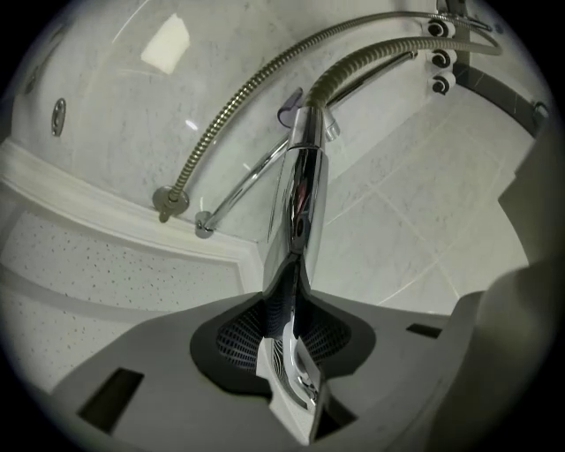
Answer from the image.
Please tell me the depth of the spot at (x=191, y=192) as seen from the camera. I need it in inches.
Approximately 9.7 inches.

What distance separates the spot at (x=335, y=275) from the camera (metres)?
Roughly 0.295 metres.

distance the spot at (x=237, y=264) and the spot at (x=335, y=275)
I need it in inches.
Estimated: 11.8 inches.

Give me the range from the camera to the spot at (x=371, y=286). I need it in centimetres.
Estimated at 24.3 centimetres.

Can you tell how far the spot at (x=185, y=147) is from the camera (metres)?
Depth: 0.179 metres.

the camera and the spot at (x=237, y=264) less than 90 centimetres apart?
Yes

